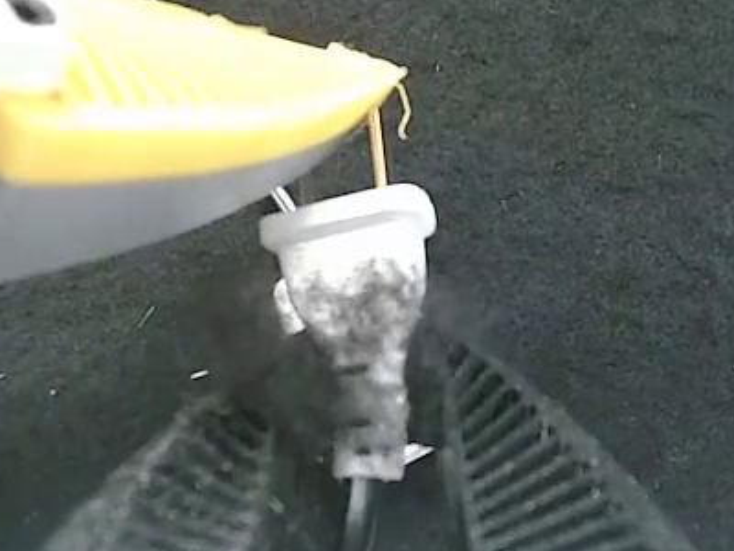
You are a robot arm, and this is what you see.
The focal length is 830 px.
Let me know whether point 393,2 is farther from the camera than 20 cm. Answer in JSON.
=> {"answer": true}
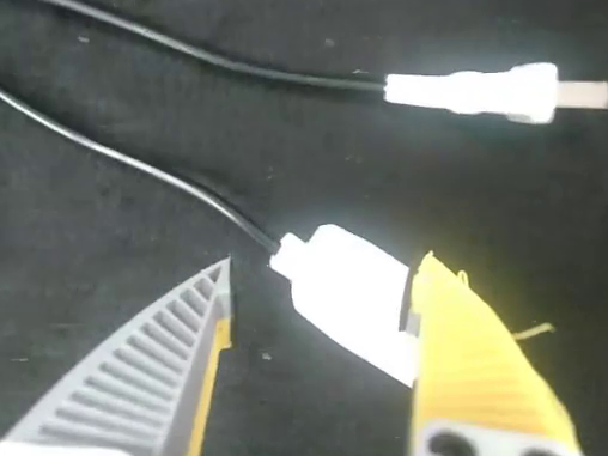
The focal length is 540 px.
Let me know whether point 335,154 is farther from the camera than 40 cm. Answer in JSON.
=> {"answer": false}
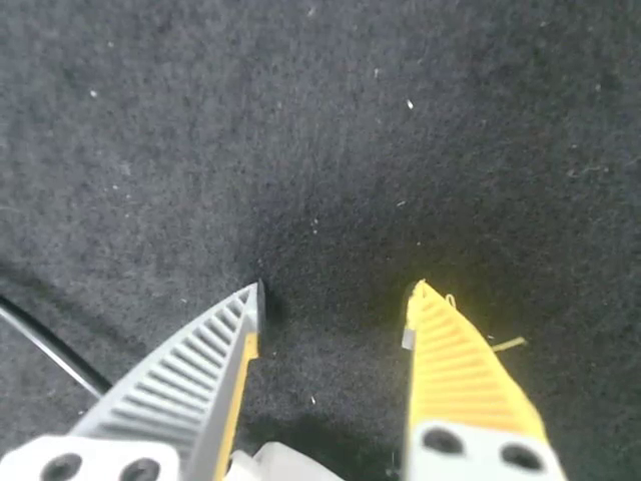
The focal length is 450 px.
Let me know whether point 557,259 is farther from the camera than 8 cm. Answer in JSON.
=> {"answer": true}
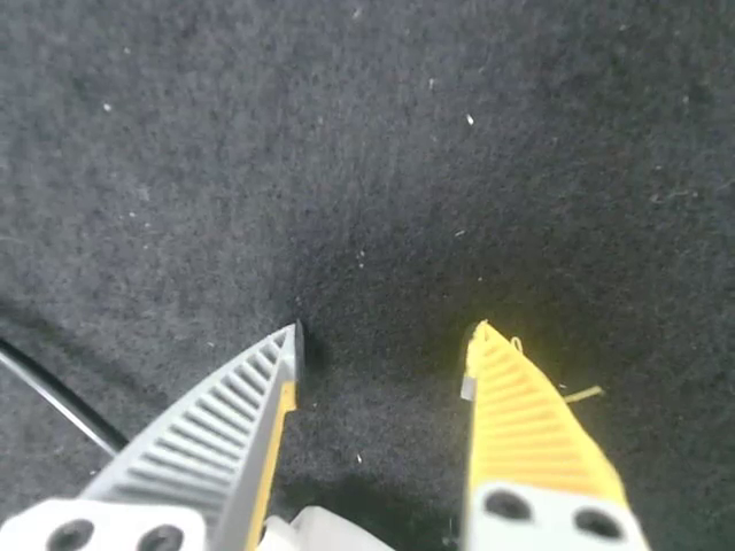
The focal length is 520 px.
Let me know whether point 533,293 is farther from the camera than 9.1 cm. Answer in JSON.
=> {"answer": true}
